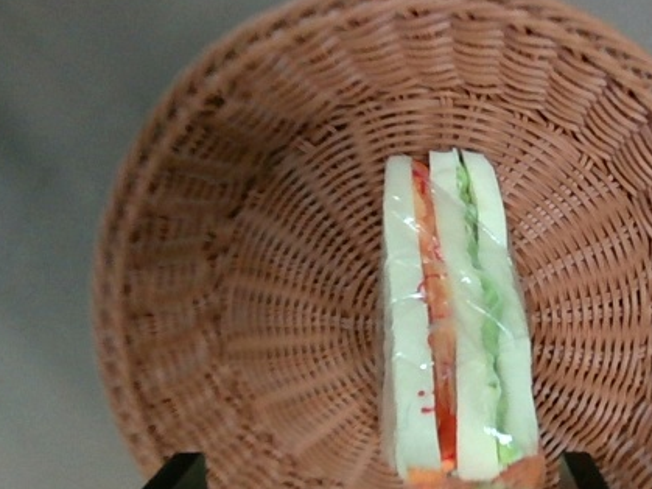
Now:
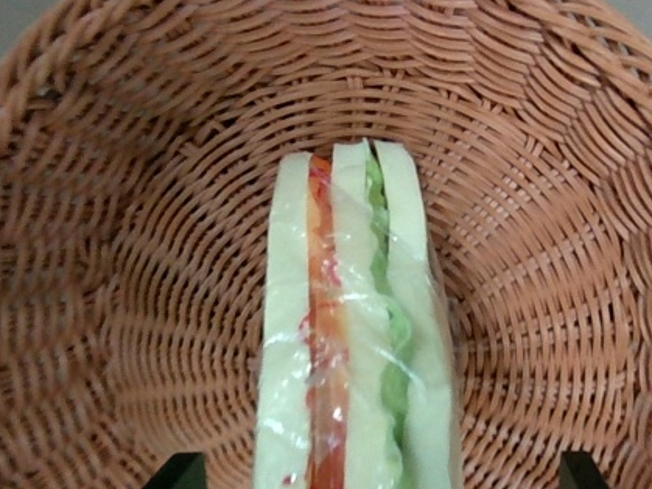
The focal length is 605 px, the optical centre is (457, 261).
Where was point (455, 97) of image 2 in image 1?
[526, 119]
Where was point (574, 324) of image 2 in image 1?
[609, 305]
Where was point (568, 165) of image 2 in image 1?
[612, 179]
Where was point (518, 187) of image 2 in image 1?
[572, 193]
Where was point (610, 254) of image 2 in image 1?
[641, 251]
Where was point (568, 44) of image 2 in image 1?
[626, 90]
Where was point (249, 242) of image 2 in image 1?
[351, 224]
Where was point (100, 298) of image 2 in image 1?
[219, 263]
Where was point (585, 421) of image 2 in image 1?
[612, 383]
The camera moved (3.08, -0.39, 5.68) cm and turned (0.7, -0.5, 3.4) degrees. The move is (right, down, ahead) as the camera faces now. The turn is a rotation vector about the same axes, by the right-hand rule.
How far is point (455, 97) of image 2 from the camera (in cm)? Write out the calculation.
Same point in image 1: (526, 119)
Lens distortion: small
Corrected for the turn = (526, 119) rotated by (-0.7, 0.5, -3.4) degrees = (523, 123)
Shift in x = 523 - 455 = 68 px
Pixels from centre = 523 - 457 = 66 px
Depth = (focal length · move right - pixels from centre · move ahead) / shift = (605 · 3.08 - 66 · 5.68) / 68 = (1863.4 - 374.88) / 68 = 1488.52 / 68 = 21.9 cm
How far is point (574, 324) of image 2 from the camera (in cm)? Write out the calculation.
Same point in image 1: (609, 305)
Lens distortion: small
Corrected for the turn = (609, 305) rotated by (-0.7, 0.5, -3.4) degrees = (617, 303)
Shift in x = 617 - 574 = 43 px
Pixels from centre = 617 - 457 = 160 px
Depth = (focal length · move right - pixels from centre · move ahead) / shift = (605 · 3.08 - 160 · 5.68) / 43 = (1863.4 - 908.8) / 43 = 954.6 / 43 = 22.2 cm
